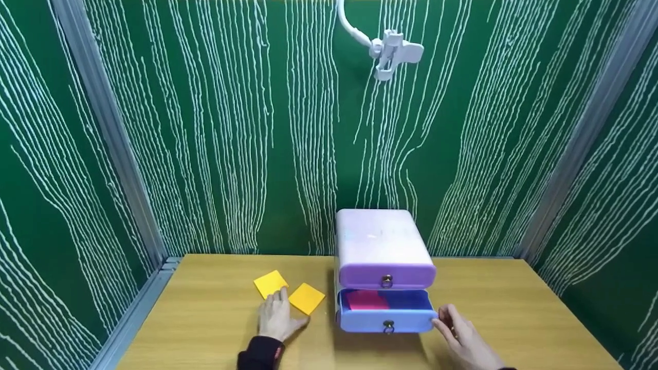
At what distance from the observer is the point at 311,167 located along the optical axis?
2.411ft

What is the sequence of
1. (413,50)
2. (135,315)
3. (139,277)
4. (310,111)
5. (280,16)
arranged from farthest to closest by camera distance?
(139,277)
(135,315)
(310,111)
(280,16)
(413,50)

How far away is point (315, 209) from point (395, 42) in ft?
1.65

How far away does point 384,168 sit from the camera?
740 millimetres

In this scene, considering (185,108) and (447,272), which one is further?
(447,272)

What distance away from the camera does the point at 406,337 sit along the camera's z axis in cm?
64.1

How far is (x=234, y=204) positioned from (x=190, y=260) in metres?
0.25

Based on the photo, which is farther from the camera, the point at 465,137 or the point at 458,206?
the point at 458,206

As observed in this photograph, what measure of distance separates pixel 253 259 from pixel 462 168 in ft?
2.23

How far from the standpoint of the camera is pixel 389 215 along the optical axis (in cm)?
67.8

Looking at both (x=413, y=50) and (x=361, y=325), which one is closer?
(x=413, y=50)

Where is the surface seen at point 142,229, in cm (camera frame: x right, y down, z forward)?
(-52.0, 12.7, 81.1)

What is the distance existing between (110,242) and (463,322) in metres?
0.84

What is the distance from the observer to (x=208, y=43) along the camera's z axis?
0.58 m

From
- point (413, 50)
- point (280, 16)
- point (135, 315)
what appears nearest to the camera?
point (413, 50)

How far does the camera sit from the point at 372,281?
1.844 feet

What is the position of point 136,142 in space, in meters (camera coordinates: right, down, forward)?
(-0.469, -0.117, 0.707)

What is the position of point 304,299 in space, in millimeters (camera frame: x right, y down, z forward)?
(-31, 299, 724)

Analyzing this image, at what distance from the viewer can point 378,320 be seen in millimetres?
560

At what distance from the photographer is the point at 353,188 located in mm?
777

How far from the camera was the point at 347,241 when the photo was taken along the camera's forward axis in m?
0.60

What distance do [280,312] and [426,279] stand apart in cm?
33.0

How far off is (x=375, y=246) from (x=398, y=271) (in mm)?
69
